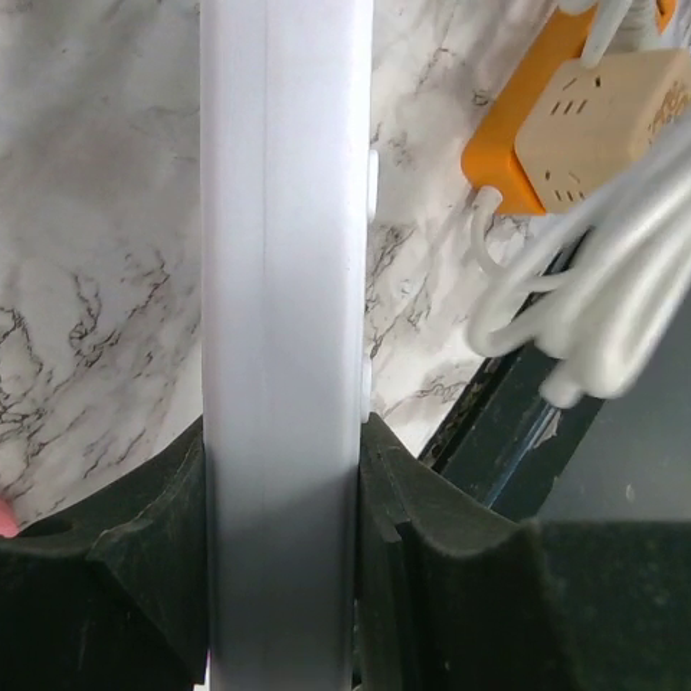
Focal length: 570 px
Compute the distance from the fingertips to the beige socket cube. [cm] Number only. 19.5
